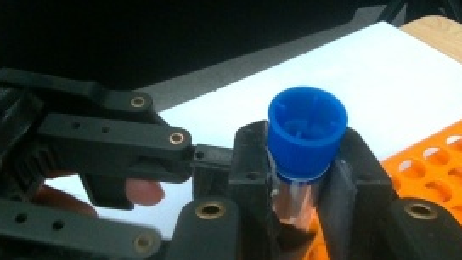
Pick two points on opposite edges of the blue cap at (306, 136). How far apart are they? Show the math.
Actual size ≈ 1.9 cm
Edges: (304, 180), (309, 87)
Size in pixels = √((309 − 304)² + (180 − 87)²) = 93 px
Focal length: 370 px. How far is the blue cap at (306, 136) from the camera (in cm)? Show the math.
Depth = focal length × actual size ÷ size in pixels = 370 × 1.9 ÷ 93 = 7.6 cm
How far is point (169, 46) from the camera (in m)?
1.133
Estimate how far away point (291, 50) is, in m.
1.406
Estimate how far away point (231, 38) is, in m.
1.226
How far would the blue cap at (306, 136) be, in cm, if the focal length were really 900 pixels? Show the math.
Depth = focal length × actual size ÷ size in pixels = 900 × 1.9 ÷ 93 = 18.4 cm
